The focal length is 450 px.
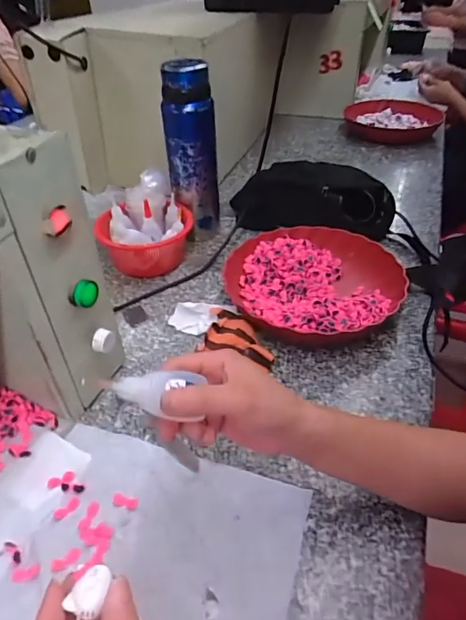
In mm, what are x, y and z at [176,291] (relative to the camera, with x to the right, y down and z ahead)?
(-86, -28, 683)

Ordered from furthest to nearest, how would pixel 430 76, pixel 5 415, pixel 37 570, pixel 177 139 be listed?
pixel 430 76
pixel 177 139
pixel 5 415
pixel 37 570

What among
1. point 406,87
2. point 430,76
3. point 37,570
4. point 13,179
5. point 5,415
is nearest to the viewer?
point 13,179

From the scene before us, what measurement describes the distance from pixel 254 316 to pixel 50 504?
1.043 feet

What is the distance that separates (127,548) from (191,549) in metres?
0.056

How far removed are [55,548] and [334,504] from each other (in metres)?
0.253

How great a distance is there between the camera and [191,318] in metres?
0.619

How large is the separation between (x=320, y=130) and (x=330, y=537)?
1.085 m

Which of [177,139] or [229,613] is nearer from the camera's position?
[229,613]

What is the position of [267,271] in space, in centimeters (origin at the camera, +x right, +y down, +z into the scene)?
(5.1, -5.8, 67.9)

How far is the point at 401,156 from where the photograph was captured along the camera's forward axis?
1.083m

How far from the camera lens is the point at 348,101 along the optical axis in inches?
55.93

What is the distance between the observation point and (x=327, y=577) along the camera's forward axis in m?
0.373

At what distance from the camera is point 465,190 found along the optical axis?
145.7 centimetres

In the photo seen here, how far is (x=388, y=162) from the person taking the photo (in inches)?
41.88

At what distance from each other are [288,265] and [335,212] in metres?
0.151

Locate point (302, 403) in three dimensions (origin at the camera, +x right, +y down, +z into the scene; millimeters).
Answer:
(53, 71, 340)

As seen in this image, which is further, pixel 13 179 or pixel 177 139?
pixel 177 139

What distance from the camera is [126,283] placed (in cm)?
70.0

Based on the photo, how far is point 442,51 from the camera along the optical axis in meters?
2.010

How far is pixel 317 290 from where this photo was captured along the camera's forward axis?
0.653m

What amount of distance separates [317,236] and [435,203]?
320mm

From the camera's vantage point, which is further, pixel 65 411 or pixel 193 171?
pixel 193 171
